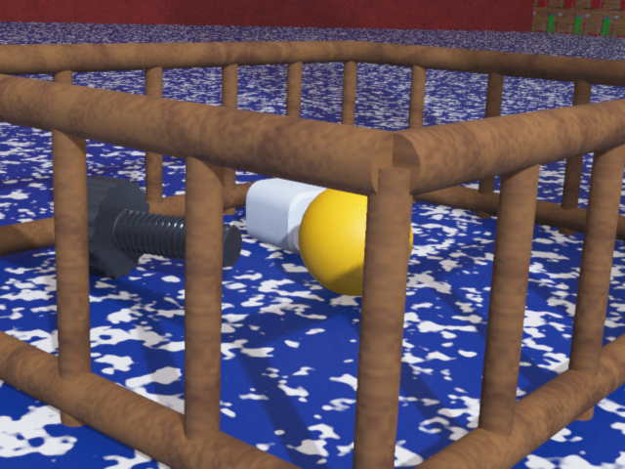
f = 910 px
- What's the camera depth reading for the bolt at pixel (137, 230)?
- 33.8 centimetres
- What's the camera depth reading for pixel (497, 320)?
- 20.1 centimetres
- What's the camera depth reading for pixel (96, 230)?
- 33.3 centimetres
- What's the camera depth reading for pixel (604, 181)?
- 23.0 centimetres
- What's the camera depth reading for pixel (125, 161)?
- 59.5 centimetres
